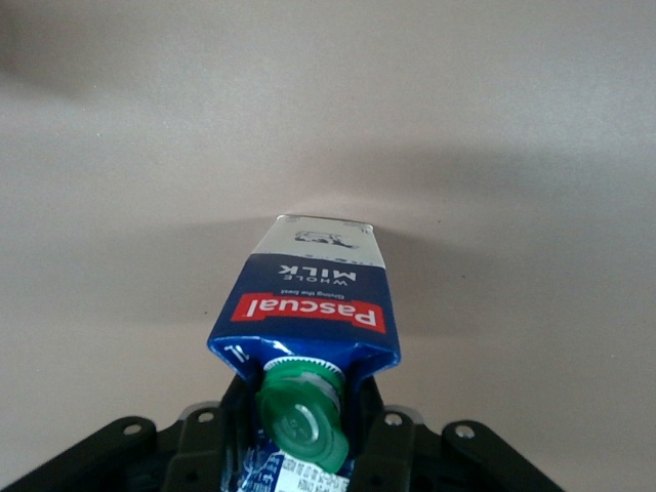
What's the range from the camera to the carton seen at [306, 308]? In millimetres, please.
Close to 151 millimetres.
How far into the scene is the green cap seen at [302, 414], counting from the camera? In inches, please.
Maybe 4.9 inches.
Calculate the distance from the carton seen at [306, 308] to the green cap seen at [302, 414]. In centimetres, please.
About 3.9 centimetres apart.
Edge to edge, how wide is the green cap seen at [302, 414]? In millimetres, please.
Something like 27 millimetres.
